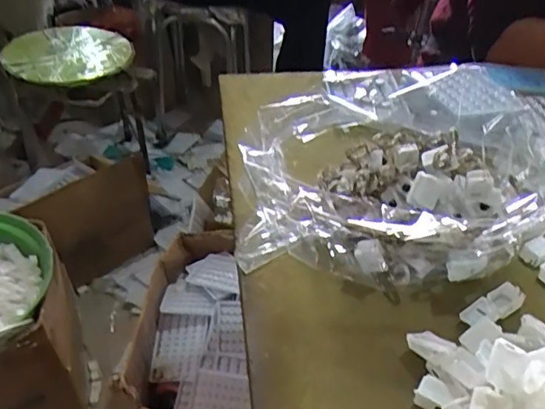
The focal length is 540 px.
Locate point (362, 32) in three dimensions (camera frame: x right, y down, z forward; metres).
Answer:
(0.392, -0.751, 2.356)

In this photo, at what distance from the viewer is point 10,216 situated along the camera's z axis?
107.2cm

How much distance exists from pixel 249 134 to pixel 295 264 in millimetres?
119

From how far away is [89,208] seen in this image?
1265mm

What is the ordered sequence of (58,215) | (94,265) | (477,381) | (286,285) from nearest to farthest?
(477,381) → (286,285) → (58,215) → (94,265)

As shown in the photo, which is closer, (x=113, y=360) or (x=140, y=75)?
(x=113, y=360)

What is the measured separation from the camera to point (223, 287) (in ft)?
3.308

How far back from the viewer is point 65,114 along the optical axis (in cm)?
169.9

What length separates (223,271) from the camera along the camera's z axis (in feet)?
3.395

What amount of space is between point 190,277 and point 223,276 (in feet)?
0.245

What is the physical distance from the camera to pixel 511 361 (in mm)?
318

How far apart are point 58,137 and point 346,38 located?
1.242 metres

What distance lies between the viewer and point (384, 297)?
41.5 centimetres

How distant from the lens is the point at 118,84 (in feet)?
4.829

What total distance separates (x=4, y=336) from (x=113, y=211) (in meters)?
0.461

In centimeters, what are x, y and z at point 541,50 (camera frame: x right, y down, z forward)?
(40.9, -23.4, 82.3)

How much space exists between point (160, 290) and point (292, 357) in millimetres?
678

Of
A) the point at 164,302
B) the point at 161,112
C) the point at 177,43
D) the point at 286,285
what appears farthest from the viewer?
the point at 161,112

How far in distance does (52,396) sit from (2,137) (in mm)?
1276

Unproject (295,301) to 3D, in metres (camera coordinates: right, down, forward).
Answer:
(0.017, 0.073, 0.405)

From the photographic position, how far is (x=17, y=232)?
1072 mm

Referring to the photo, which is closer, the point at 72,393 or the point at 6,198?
the point at 72,393

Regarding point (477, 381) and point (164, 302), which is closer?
point (477, 381)
